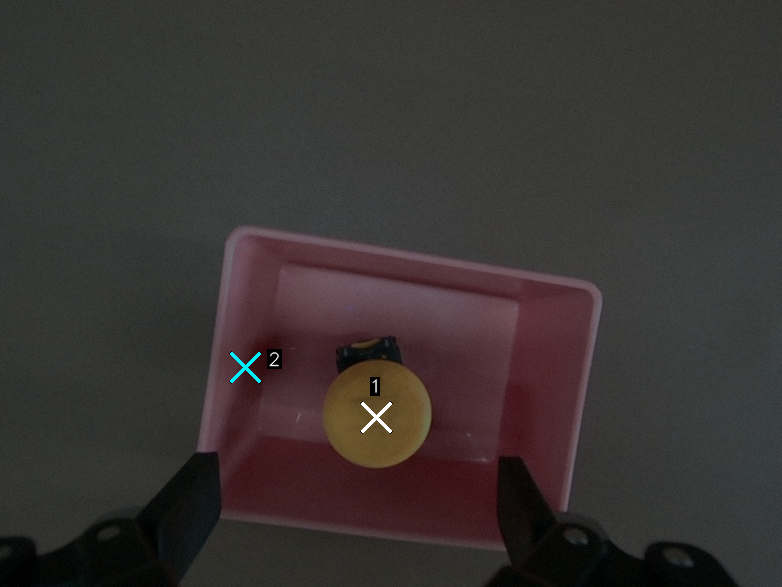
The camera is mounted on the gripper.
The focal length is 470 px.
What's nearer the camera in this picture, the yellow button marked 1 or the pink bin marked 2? the yellow button
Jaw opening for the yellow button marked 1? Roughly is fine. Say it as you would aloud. four centimetres
